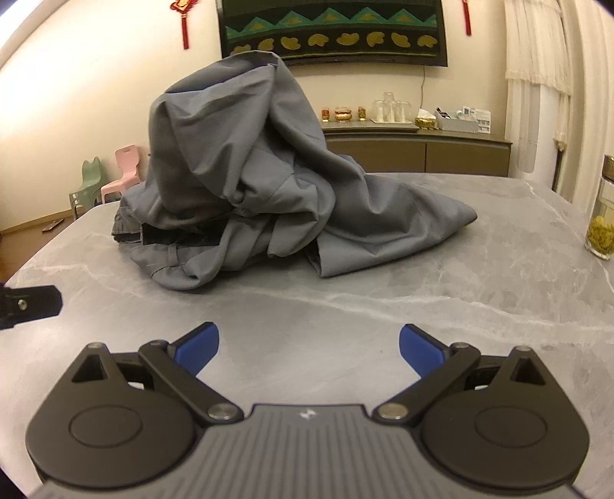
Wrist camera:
### What's the camera depth reading for the surface at (522, 331)?
A: 0.21 metres B: 0.74 metres C: 0.39 metres
A: 0.21 metres

### Report the point-to-point distance between the surface at (536, 329) and the surface at (486, 109).
A: 2.12 metres B: 1.02 metres
A: 2.12 metres

### Kindly provide the distance between the surface at (522, 331) and the surface at (243, 115).
A: 0.08 metres B: 0.16 metres C: 0.04 metres D: 0.33 metres
D: 0.33 metres

### Looking at this photo, would you say the surface at (192, 54) is nearer to the camera than the surface at (243, 115)?
A: Yes B: No
B: No

### which one closer to camera, the surface at (536, 329) or the surface at (486, 109)?
A: the surface at (536, 329) B: the surface at (486, 109)
A: the surface at (536, 329)

### Depth reading at the surface at (154, 42)?
A: 0.54 metres B: 0.88 metres C: 1.44 metres D: 2.34 metres
C: 1.44 metres

### Give an estimate of the distance between the surface at (192, 54) and the surface at (365, 40).
A: 1.21 metres B: 1.83 metres
A: 1.21 metres

